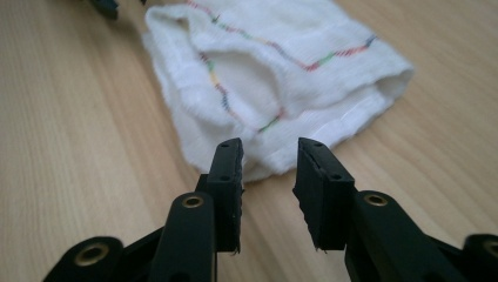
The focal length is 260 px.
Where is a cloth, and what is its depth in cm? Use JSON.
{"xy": [277, 73], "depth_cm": 14.7}
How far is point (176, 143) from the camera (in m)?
0.16
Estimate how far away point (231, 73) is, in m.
0.16
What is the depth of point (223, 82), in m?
0.16
